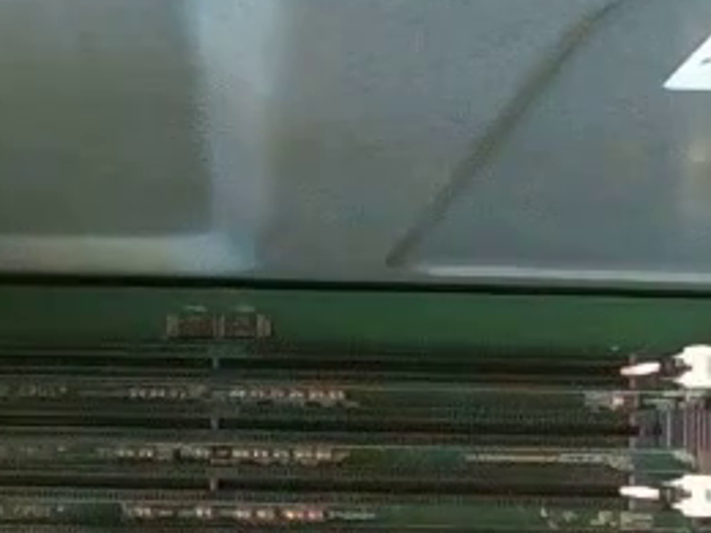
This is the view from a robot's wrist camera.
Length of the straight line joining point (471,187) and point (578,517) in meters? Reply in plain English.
Around 0.08 m, point to point.

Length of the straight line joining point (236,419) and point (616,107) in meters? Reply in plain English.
Around 0.10 m, point to point.

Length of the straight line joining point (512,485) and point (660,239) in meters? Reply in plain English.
Around 0.05 m, point to point.

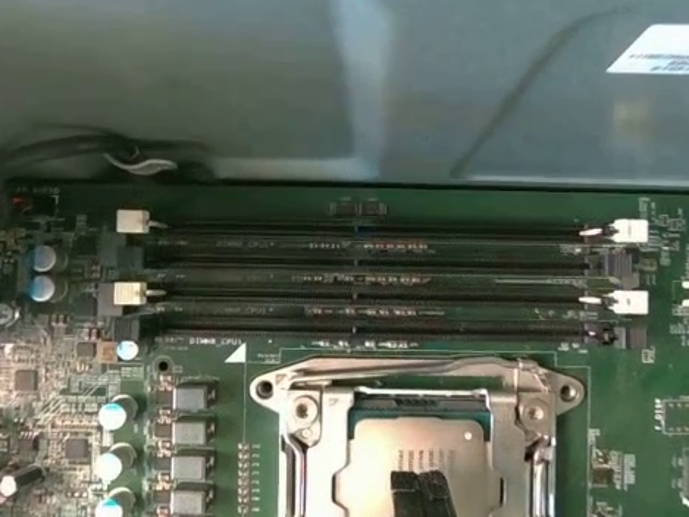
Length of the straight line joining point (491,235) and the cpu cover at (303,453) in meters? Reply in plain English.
Around 0.09 m, point to point.

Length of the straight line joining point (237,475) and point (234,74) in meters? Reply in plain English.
Around 0.13 m, point to point.

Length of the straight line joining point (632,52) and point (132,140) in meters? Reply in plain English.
Around 0.12 m, point to point.

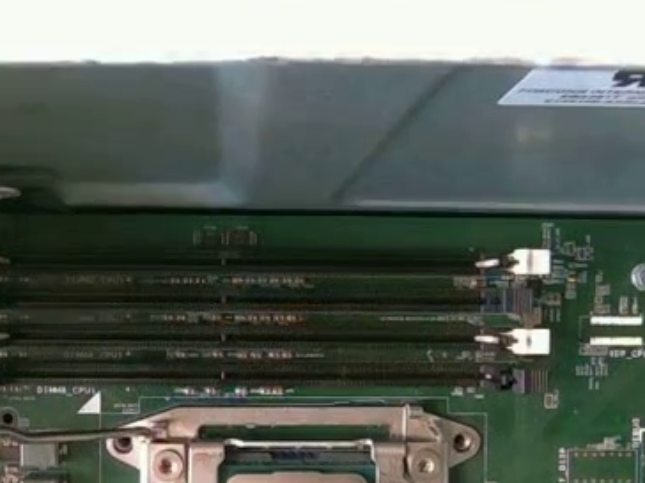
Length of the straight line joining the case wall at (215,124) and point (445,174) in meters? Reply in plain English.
Around 0.06 m, point to point.

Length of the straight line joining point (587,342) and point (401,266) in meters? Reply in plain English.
Around 0.06 m, point to point.

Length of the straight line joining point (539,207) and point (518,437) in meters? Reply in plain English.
Around 0.06 m, point to point.

